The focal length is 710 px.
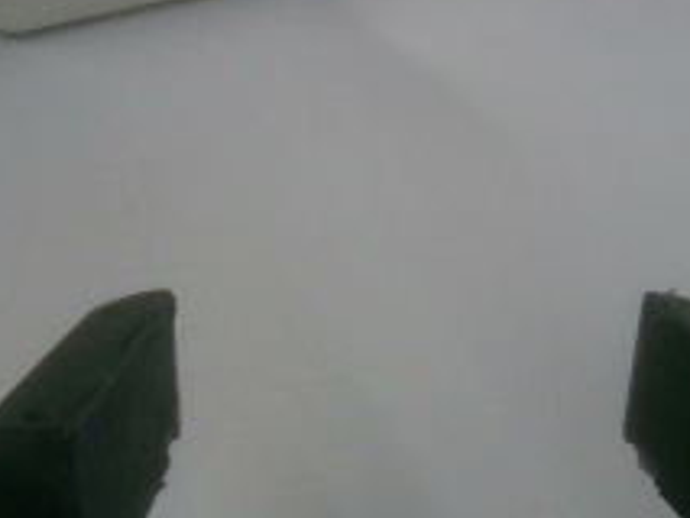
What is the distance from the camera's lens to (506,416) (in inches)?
7.76

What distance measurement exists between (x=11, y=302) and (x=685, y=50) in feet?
1.020

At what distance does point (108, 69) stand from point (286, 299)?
0.494 feet

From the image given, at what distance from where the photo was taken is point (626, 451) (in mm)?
191

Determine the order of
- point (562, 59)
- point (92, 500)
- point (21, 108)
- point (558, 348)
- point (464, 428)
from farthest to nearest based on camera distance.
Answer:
point (562, 59)
point (21, 108)
point (558, 348)
point (464, 428)
point (92, 500)

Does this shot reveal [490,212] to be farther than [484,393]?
Yes

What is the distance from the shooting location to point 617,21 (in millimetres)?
353

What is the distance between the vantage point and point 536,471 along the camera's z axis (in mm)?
186

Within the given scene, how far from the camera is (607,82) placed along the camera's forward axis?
1.034 ft

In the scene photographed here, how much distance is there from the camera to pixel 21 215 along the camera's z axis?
9.61 inches

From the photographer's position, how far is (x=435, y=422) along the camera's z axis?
195 millimetres

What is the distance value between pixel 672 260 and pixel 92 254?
0.196m

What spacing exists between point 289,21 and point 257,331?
0.605ft

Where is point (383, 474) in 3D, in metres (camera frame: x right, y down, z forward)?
(0.010, 0.057, 0.184)

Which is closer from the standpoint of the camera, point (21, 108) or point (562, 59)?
point (21, 108)

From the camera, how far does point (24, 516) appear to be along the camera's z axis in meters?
0.065

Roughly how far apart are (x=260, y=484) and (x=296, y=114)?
160 millimetres

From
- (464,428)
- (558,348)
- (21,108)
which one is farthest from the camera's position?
(21,108)

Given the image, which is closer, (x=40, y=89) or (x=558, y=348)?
(x=558, y=348)

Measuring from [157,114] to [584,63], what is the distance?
19.2cm

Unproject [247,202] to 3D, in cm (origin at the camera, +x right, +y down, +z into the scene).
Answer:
(-3.5, -2.0, 25.3)

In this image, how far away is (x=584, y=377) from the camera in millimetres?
207

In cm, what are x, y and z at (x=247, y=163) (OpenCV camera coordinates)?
(-3.7, -3.6, 26.8)
